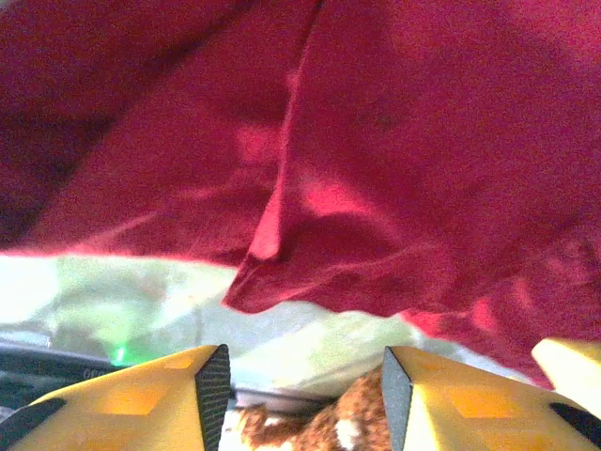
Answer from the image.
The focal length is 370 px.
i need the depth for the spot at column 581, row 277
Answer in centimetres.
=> Approx. 29.7 centimetres.
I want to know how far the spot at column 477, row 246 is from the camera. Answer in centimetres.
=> Approx. 22.5 centimetres.
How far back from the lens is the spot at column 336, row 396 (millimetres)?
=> Approx. 364 millimetres.
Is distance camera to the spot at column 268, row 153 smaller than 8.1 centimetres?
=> No.
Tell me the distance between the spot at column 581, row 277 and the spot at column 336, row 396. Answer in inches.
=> Approx. 9.5 inches.
